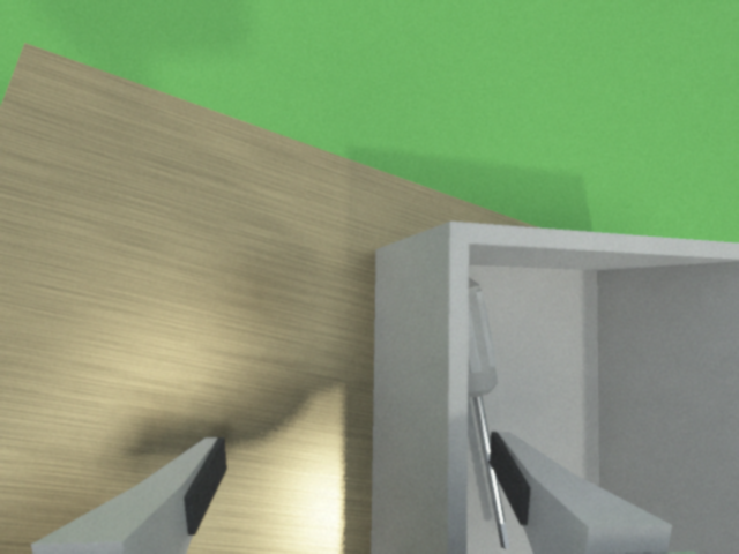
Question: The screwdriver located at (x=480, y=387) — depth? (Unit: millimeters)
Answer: 133 millimeters from the camera.

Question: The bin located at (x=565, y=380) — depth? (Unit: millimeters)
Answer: 163 millimeters from the camera.

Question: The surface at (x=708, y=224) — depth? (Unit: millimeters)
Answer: 196 millimeters from the camera.

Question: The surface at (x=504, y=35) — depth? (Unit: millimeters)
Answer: 166 millimeters from the camera.

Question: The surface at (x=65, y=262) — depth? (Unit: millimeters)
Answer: 118 millimeters from the camera.

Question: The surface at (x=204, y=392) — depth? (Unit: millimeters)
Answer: 127 millimeters from the camera.

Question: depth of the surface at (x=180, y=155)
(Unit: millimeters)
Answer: Roughly 128 millimeters.

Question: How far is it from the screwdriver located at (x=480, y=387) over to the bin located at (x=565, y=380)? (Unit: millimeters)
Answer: The distance is about 55 millimeters.

